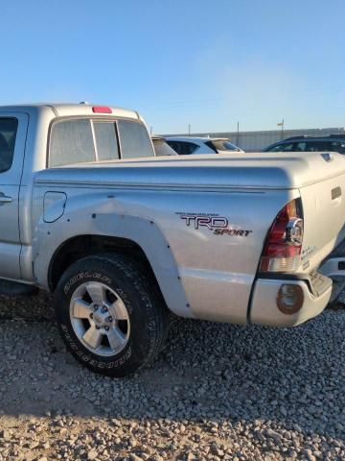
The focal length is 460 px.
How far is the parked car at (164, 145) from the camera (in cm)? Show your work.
Edges: (151, 137), (177, 154)
Real span ≈ 43.1 cm
Span in pixels = sqrt((177 - 151)^2 + (154 - 137)^2) = 31 px
Depth = focal length * real span / span in pixels = 460 * 43.1 / 31 = 639.5 cm
